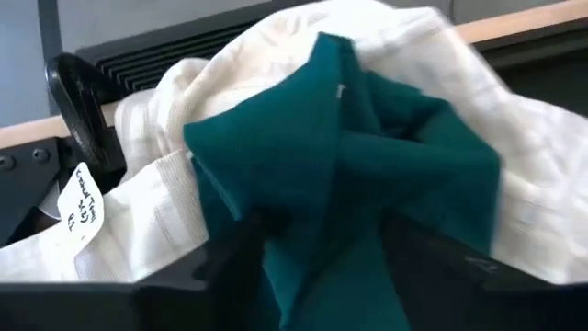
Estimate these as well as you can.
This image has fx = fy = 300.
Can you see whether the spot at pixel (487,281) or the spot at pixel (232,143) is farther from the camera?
spot at pixel (232,143)

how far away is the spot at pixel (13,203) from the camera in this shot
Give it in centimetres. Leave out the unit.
15.2

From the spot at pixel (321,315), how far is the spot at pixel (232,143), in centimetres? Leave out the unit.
8.6

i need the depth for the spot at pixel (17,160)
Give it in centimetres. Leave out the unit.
15.6

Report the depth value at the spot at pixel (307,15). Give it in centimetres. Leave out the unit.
13.5

